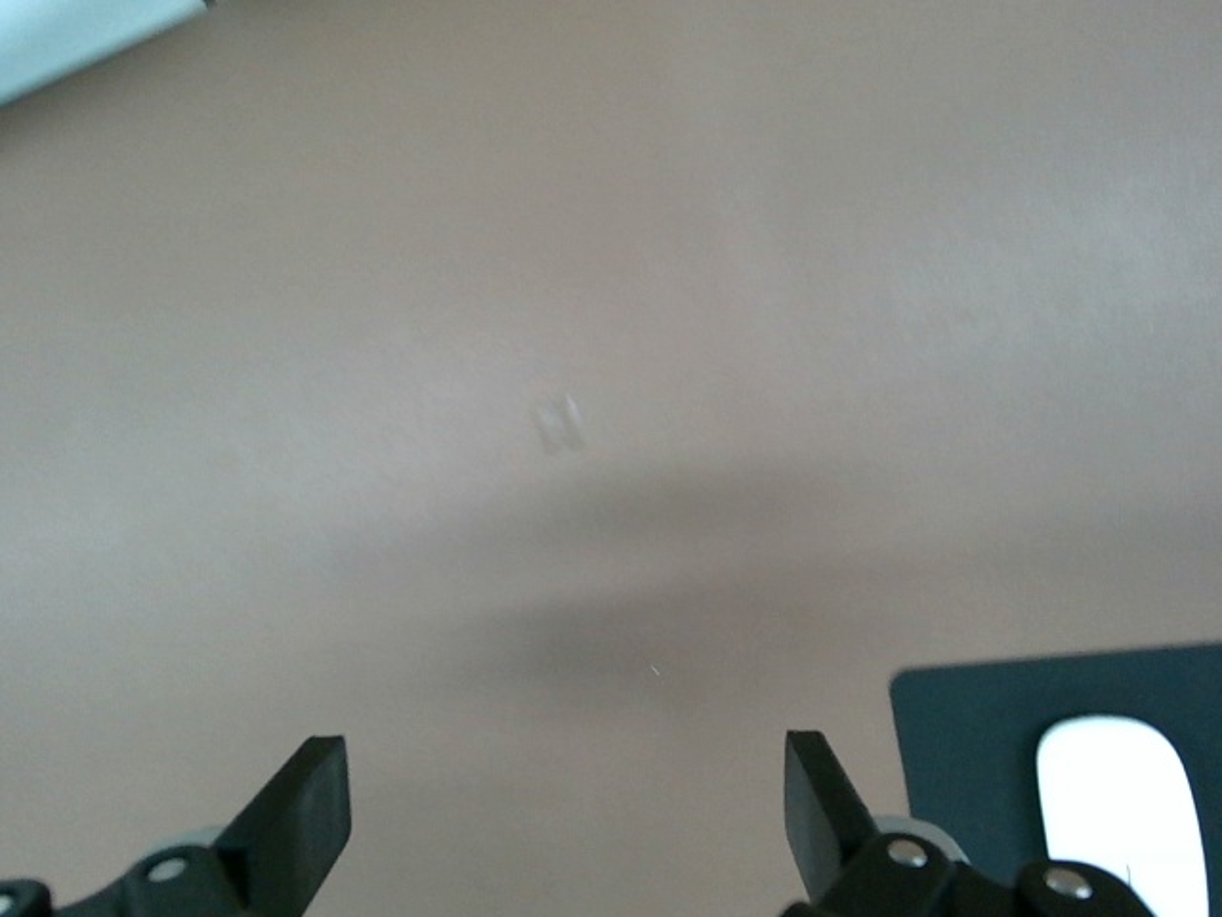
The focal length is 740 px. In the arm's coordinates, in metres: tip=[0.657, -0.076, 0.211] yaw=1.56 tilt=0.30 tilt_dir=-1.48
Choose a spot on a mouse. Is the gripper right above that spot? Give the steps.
Mouse: pixel (1117, 807)
Where the gripper would land: (725, 540)
Gap right in the image ≈ 0.174 m
Gap up in the image ≈ -0.109 m
Image right, in the arm's axes = (cos(yaw), sin(yaw)) = (cos(1.56), sin(1.56)) = (0.011, 1.000)
Image up, in the arm's axes = (-sin(yaw), cos(yaw)) = (-1.000, 0.011)
Move = gap right × image right + gap up × image up = 0.174 × (0.011, 1.000) + (-0.109) × (-1.000, 0.011) = (0.111, 0.173) m
Goal = tip + move = (0.657, -0.076) + (0.111, 0.173) = (0.768, 0.097) m
Length of the move = √(0.111² + 0.173²) = 0.206 m
Lined up (within 0.02 m)? 0.206 ≥ 0.02, so no
